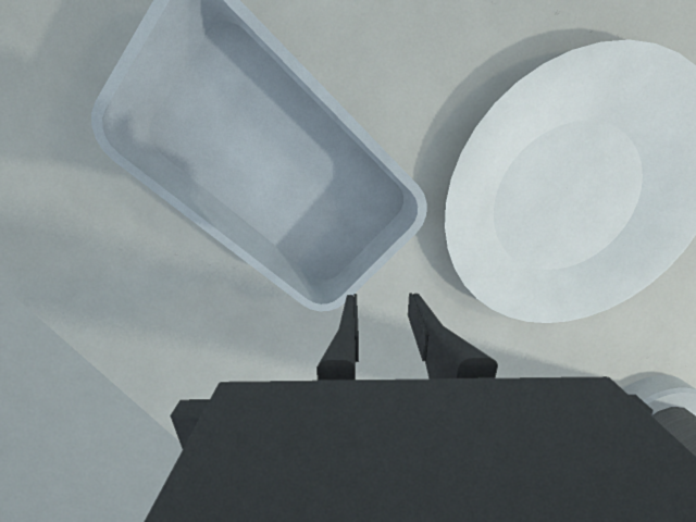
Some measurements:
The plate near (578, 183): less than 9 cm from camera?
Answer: Nope
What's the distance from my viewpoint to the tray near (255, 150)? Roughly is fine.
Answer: Approximately 20 cm
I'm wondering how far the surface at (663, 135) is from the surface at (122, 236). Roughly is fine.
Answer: Approximately 40 cm
